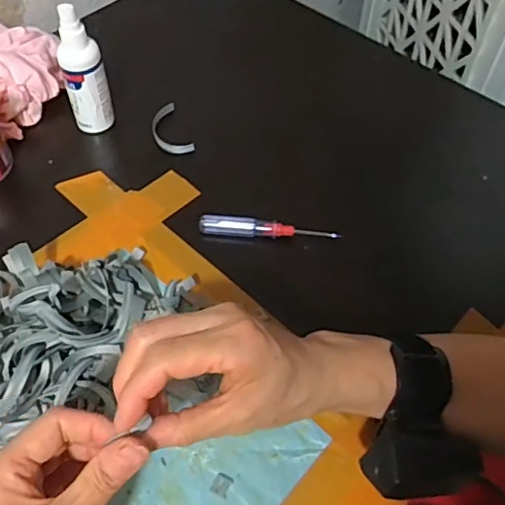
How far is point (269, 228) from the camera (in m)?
0.477
